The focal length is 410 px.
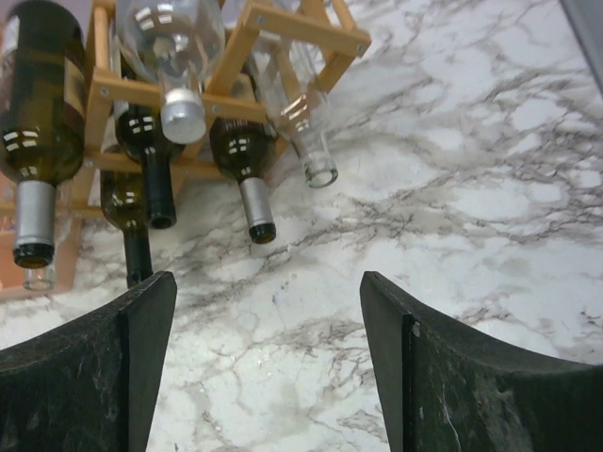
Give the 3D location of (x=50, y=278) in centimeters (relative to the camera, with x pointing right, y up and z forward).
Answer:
(-26.0, -5.4, 41.0)

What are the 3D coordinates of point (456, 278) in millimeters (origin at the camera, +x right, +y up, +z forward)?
(163, -55, 438)

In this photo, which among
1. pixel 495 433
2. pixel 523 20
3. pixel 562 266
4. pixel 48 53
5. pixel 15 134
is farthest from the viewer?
pixel 523 20

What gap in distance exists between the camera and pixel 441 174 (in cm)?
48.9

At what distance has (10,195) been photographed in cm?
45.8

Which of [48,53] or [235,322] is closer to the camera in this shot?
[48,53]

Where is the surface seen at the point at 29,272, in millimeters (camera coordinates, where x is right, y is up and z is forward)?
(-273, -47, 396)

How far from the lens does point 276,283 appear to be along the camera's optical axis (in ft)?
1.60

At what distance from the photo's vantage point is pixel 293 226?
1.681ft

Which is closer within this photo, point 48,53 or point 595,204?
point 48,53

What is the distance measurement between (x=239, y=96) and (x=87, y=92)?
6.17 inches

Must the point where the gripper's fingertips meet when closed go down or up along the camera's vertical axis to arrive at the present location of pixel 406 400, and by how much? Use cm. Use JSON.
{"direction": "down", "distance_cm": 2.2}

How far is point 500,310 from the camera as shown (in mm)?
416

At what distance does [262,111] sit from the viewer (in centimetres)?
43.3

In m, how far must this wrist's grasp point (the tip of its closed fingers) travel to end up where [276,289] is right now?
0.34

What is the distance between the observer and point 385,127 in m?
0.53

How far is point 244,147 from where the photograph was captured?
45.2 cm

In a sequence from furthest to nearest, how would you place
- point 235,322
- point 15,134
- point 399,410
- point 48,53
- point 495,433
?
point 235,322 → point 48,53 → point 15,134 → point 399,410 → point 495,433

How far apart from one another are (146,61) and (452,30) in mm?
428

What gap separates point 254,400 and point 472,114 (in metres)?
0.42

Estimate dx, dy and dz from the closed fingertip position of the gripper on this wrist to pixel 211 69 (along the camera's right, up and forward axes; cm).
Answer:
(-7.0, 16.2, 21.9)

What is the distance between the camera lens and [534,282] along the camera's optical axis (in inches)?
16.45

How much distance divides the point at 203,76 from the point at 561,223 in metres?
0.39

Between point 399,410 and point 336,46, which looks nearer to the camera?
point 399,410

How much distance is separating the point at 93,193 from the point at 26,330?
0.761 ft

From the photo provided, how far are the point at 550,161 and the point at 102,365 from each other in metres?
0.50

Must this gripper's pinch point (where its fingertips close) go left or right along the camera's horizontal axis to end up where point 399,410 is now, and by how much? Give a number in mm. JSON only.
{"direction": "right", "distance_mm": 36}
